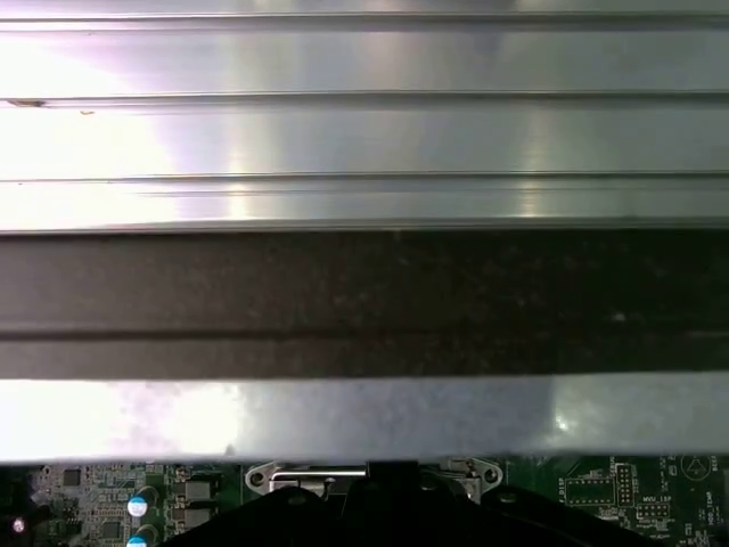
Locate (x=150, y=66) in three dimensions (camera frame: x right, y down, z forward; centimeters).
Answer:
(-10.2, -10.2, 21.4)

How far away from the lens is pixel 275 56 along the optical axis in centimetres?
21.4

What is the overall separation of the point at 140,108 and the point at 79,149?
0.118 feet

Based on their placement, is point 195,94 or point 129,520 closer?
point 129,520

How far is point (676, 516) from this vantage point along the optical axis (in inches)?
7.12

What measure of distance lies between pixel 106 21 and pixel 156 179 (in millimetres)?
79

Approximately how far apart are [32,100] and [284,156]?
124 mm

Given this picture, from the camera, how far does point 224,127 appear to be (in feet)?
0.71

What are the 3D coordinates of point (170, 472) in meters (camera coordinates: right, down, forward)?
(-0.078, 0.078, 0.181)

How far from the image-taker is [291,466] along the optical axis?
0.587 feet

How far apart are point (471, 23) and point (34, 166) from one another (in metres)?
0.22

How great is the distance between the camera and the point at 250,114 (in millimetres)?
215

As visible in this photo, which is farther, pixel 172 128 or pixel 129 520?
pixel 172 128

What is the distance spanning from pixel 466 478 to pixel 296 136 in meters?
0.17

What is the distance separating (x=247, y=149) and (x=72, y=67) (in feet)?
0.30

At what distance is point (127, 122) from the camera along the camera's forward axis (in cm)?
21.5

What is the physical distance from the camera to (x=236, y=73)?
0.21 m

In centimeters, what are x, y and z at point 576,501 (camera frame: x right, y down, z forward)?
(8.6, 9.0, 18.1)

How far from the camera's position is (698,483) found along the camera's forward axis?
0.18 m

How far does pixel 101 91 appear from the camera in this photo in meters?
0.21
